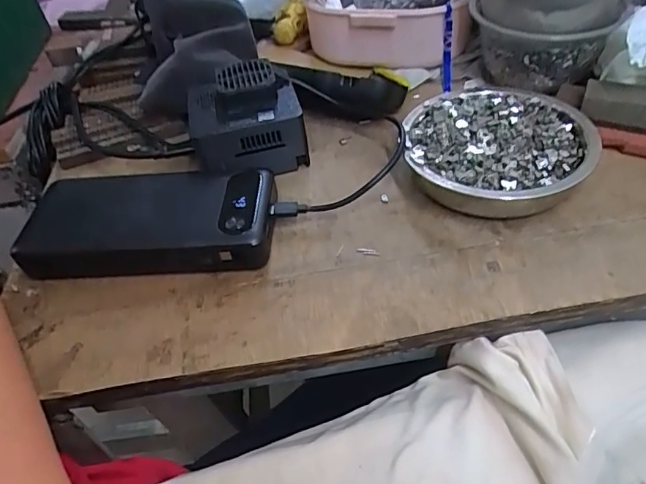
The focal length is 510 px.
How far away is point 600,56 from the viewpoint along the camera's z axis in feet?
1.259

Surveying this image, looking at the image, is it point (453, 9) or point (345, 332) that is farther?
point (453, 9)

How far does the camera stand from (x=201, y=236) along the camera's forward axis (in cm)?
30.0

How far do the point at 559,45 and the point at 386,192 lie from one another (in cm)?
16.9

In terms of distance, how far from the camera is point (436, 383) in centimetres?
29.9

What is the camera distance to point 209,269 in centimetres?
31.1

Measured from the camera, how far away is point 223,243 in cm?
29.7

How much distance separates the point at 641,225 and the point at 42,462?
0.334 metres

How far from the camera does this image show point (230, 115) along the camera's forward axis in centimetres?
34.9

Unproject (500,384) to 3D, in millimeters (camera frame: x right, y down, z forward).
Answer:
(91, 72, 260)

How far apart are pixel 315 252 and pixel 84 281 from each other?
0.473 ft

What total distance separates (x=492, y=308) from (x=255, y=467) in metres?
0.151

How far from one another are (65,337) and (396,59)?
328 mm

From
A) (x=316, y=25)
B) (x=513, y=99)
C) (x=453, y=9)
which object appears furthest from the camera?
(x=316, y=25)

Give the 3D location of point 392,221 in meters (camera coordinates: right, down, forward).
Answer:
(0.045, -0.013, 0.327)

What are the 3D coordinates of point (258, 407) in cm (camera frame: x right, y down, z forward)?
(-5.9, 15.2, 47.0)

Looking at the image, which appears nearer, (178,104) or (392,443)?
(392,443)

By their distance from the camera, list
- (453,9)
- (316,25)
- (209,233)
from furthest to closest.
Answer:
(316,25), (453,9), (209,233)

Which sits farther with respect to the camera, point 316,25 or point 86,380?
point 316,25

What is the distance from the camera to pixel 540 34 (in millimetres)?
352

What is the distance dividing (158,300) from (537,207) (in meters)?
0.236

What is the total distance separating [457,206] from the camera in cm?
31.4

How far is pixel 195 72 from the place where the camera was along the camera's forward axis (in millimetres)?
398
